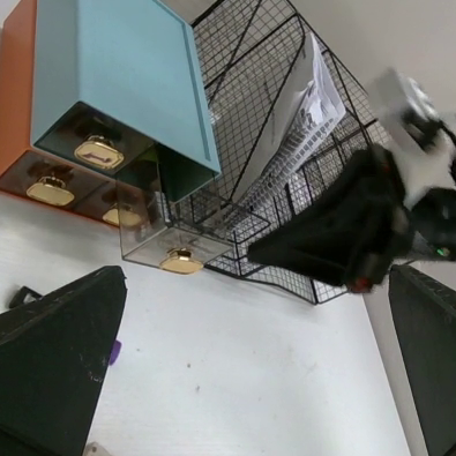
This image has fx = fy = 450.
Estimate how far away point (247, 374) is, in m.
0.58
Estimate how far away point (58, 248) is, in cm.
43.8
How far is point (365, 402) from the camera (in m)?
0.81
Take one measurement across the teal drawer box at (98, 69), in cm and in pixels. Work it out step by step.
Real size ~ 17.6 cm
Opposite edges: (35, 67), (200, 74)
Size in the image = sqrt((200 - 35)**2 + (74 - 67)**2) = 165 px
